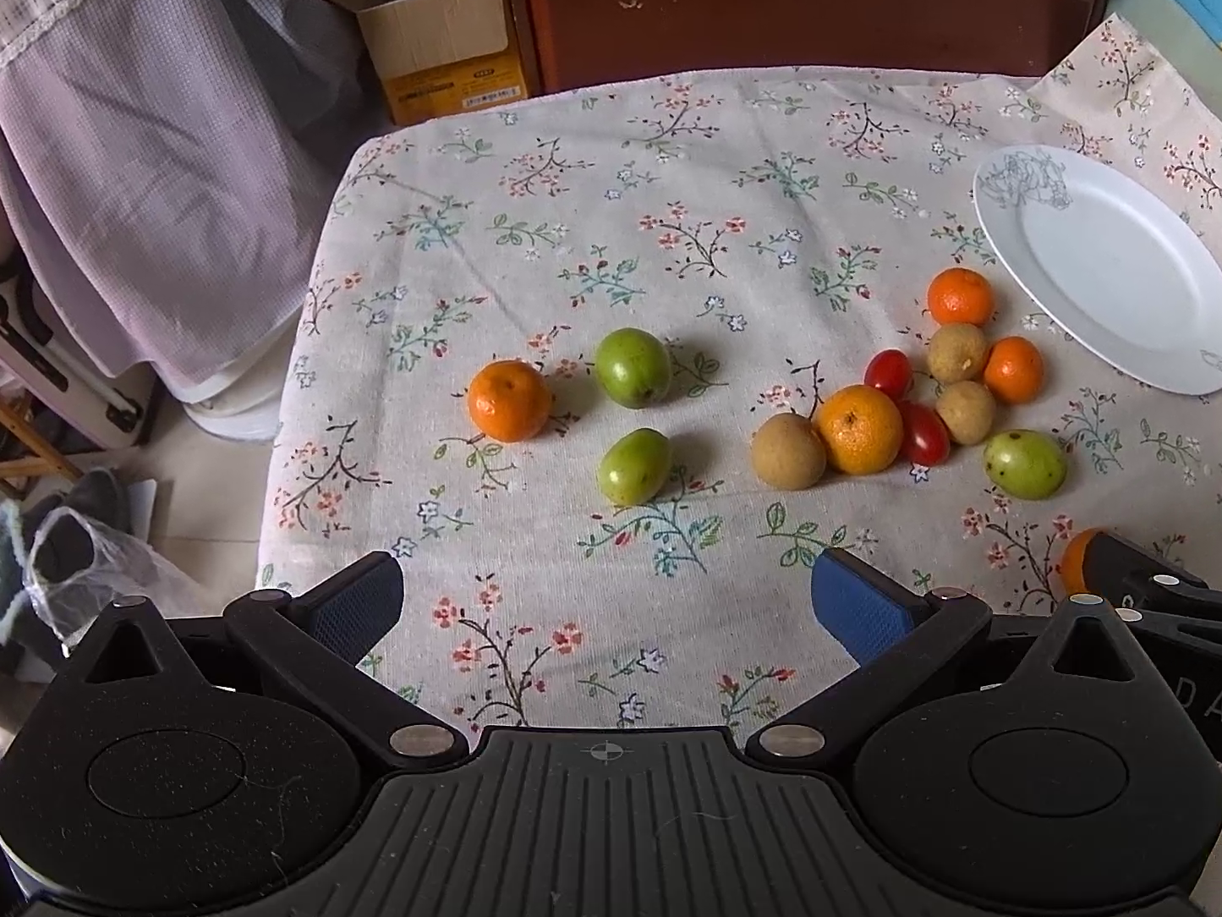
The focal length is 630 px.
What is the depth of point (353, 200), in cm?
35.8
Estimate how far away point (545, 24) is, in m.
0.356
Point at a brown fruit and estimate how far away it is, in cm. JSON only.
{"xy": [956, 352], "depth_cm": 24.1}
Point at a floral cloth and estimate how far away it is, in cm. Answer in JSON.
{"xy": [774, 222], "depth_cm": 31.4}
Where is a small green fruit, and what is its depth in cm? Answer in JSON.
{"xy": [1022, 463], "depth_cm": 20.9}
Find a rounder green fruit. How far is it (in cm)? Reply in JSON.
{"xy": [632, 367], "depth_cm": 24.5}
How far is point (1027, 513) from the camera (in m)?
0.217
